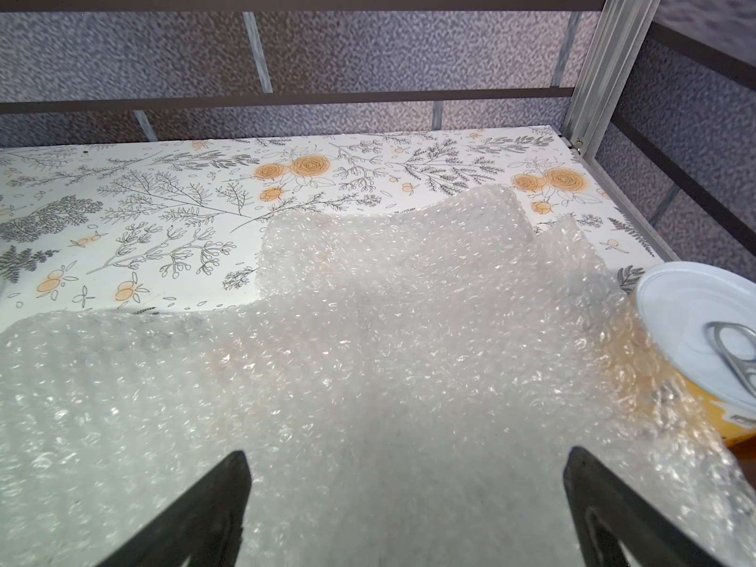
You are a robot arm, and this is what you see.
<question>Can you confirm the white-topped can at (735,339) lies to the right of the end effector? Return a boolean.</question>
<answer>True</answer>
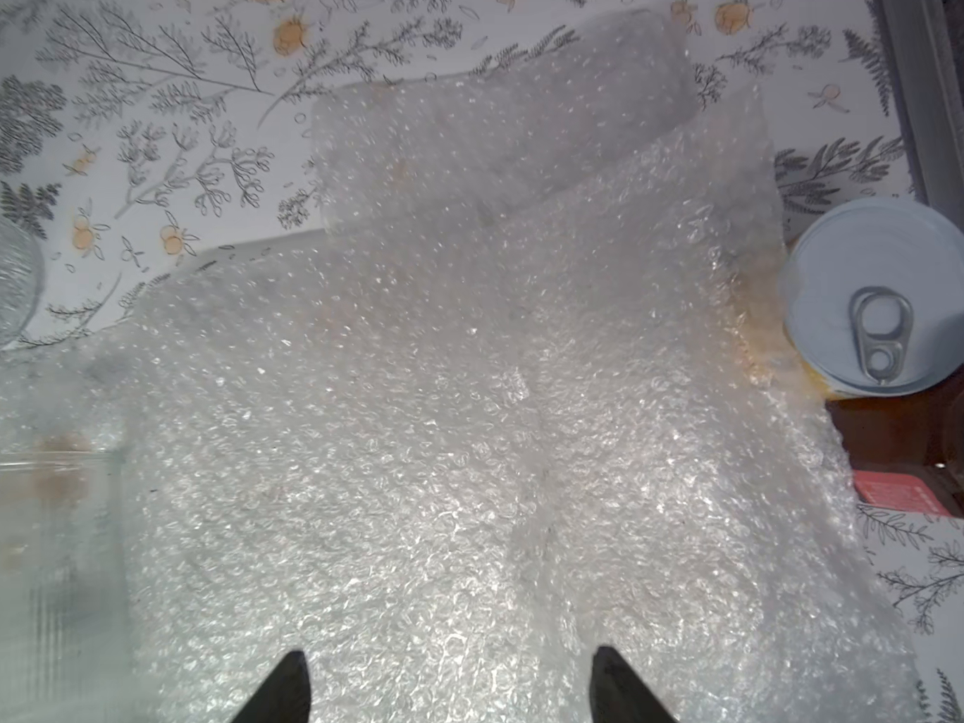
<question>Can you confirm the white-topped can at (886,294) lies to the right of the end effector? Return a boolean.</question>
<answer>True</answer>
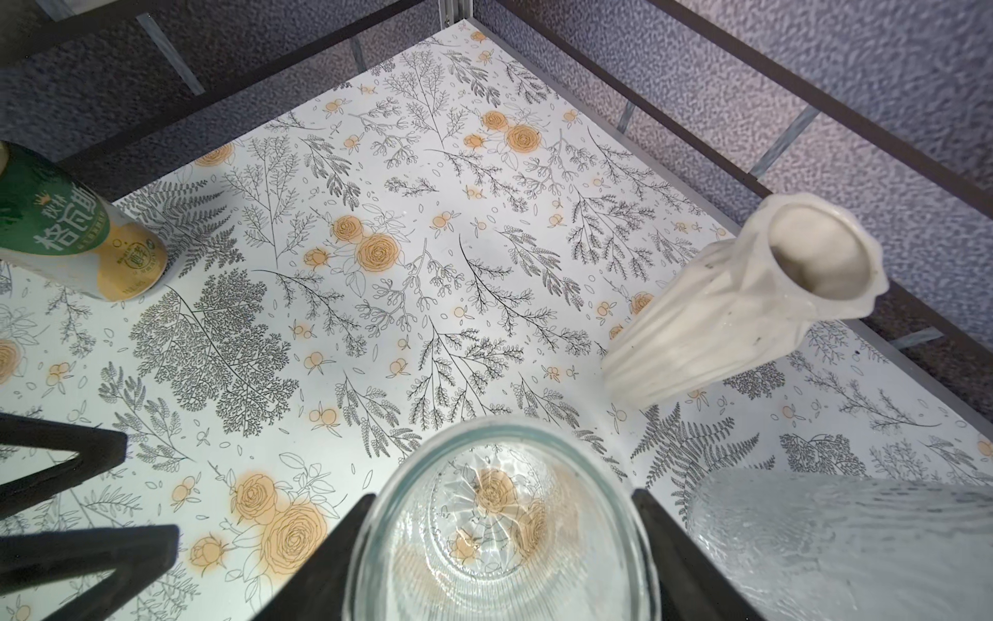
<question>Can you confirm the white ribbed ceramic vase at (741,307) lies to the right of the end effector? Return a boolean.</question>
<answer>True</answer>
